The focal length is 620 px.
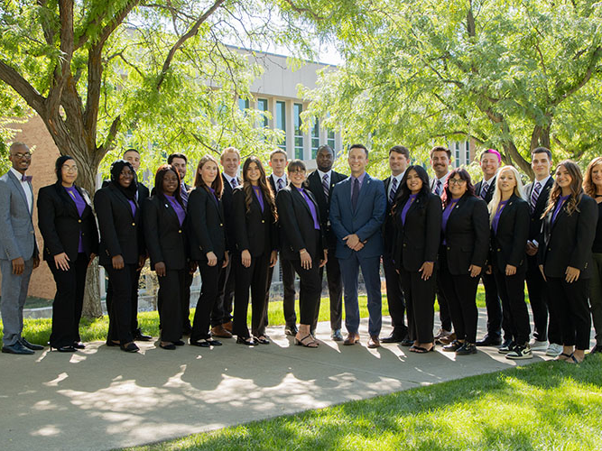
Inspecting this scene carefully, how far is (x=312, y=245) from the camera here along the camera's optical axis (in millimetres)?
7217

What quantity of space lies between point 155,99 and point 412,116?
785 centimetres

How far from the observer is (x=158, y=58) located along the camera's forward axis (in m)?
12.3

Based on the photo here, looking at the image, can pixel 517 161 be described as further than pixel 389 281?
Yes

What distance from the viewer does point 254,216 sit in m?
7.33

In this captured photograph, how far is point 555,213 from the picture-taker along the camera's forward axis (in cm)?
636

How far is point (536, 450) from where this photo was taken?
384cm

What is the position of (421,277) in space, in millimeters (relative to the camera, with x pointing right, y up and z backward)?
(1338, -578, -6856)

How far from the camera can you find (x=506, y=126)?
46.3 ft

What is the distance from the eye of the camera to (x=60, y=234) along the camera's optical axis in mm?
6902

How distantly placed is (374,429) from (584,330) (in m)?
3.13

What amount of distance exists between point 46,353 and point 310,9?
20.5 feet

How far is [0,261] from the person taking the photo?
695 cm

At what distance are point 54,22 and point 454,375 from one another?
6.83m

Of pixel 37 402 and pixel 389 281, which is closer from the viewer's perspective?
pixel 37 402

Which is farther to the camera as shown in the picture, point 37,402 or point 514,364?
point 514,364

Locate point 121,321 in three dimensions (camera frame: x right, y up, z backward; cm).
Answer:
(-202, -108, -700)

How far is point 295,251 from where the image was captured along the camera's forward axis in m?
7.19

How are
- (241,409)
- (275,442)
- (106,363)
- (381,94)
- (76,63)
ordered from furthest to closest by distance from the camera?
(381,94) > (76,63) > (106,363) > (241,409) > (275,442)

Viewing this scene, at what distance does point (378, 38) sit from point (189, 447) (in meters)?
8.24

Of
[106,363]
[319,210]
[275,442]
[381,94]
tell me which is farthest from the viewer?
[381,94]

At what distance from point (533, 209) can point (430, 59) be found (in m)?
8.83

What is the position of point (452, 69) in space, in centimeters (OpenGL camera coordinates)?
(379, 389, -1534)
